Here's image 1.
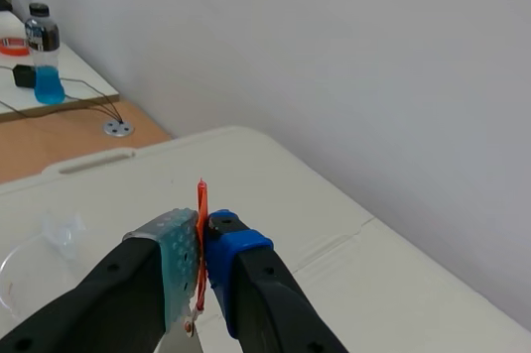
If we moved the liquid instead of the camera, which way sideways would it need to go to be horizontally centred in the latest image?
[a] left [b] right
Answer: b
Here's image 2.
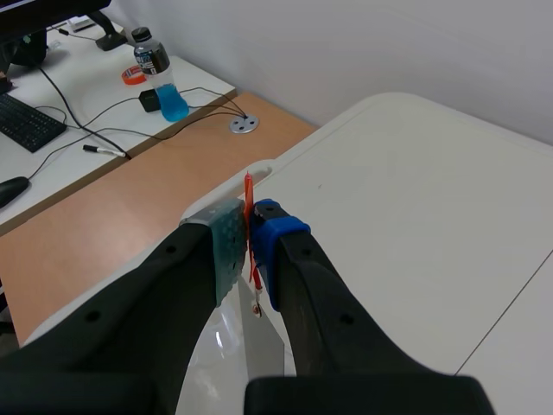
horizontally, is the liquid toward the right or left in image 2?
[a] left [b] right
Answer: a
